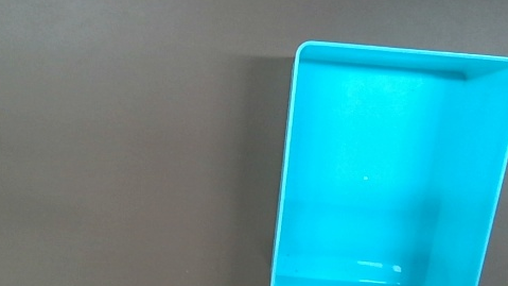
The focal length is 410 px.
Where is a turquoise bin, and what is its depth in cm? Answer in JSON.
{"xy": [398, 143], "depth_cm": 54.7}
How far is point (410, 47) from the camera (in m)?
0.52
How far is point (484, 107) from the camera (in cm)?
48.9
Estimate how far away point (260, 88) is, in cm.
53.6
